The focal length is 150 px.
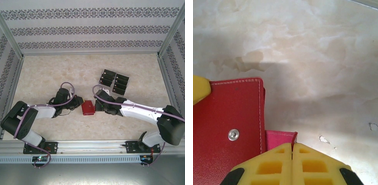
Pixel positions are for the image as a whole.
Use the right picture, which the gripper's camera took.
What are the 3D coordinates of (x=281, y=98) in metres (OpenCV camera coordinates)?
(-0.005, 0.007, 0.178)

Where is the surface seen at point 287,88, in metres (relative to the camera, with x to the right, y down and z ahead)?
(0.003, -0.005, 0.176)

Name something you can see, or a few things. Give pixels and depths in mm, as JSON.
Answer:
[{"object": "shiny metal snap", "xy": [233, 134], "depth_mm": 127}, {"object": "card holder", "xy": [210, 112], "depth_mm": 135}]

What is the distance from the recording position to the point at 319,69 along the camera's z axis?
16.6 cm

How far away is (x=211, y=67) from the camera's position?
0.702 feet

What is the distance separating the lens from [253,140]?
0.124 meters

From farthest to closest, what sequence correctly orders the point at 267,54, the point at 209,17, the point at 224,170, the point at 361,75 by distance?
the point at 209,17, the point at 267,54, the point at 361,75, the point at 224,170

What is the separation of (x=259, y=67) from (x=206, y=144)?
103 mm

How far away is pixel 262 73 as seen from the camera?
0.617 feet

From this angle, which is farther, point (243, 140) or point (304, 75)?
point (304, 75)

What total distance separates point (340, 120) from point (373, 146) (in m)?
0.039

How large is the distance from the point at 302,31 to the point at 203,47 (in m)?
0.146

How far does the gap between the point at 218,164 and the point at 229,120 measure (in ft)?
0.116

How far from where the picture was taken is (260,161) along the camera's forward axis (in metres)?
0.070

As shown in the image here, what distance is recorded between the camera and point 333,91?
6.29 inches

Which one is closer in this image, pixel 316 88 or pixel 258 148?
pixel 258 148

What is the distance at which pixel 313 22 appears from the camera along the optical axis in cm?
17.3

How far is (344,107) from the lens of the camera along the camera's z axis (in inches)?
6.09
